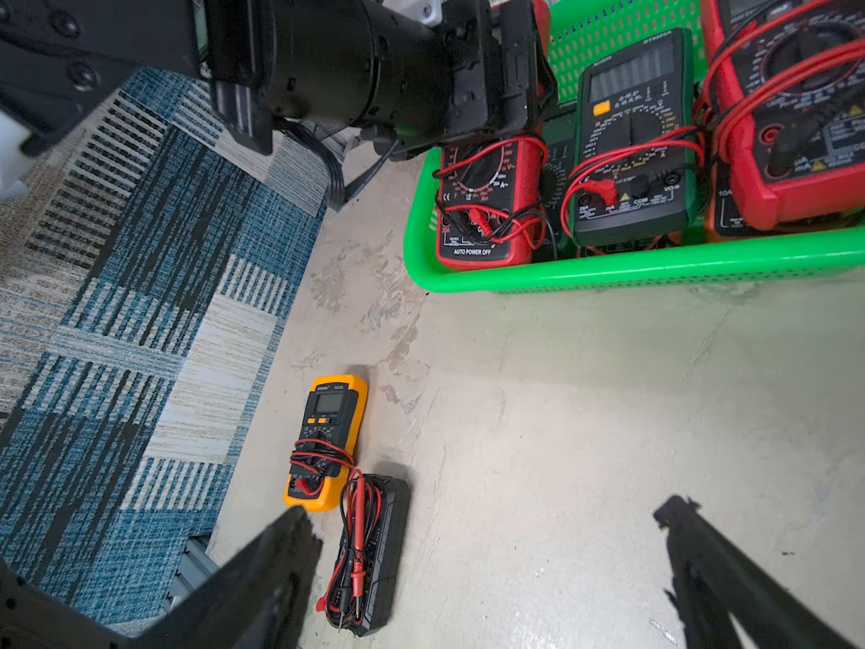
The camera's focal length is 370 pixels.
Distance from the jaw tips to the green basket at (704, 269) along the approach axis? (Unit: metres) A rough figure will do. 0.12 m
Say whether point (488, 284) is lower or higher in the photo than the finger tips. Higher
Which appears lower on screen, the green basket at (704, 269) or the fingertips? The fingertips
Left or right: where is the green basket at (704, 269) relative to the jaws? Right
